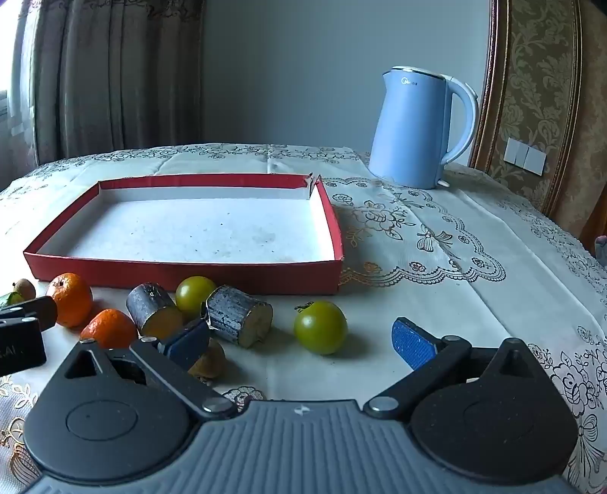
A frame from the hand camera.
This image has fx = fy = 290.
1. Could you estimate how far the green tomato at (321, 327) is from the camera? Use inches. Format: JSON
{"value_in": 6.8}
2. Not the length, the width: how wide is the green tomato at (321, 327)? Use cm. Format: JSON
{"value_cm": 3.5}
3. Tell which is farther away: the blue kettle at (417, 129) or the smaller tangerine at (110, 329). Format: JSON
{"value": "blue kettle"}
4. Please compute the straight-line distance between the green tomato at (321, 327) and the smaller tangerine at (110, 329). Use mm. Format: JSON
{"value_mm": 129}
